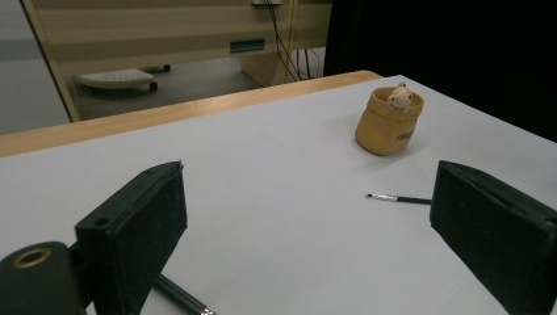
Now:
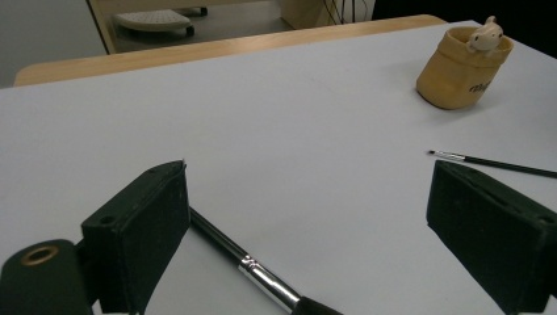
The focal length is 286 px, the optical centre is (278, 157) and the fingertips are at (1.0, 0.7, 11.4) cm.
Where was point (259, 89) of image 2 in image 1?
[217, 149]
